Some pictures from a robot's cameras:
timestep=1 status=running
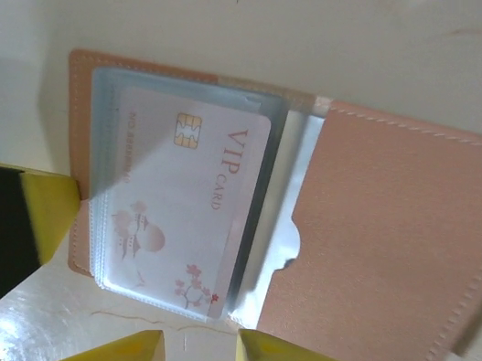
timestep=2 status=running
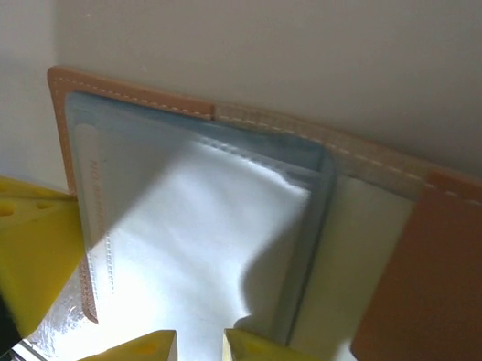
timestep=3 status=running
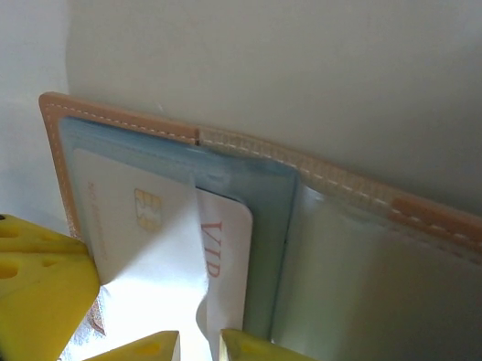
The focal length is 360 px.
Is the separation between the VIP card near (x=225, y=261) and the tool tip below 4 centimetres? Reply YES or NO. YES
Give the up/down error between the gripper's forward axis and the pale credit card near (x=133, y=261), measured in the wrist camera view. 1.3 centimetres up
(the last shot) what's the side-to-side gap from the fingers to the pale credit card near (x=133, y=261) 2.0 centimetres left
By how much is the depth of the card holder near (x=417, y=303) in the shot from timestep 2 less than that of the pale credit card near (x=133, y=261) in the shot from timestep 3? 3.9 centimetres
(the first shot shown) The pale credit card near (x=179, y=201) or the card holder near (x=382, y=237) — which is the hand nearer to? the pale credit card
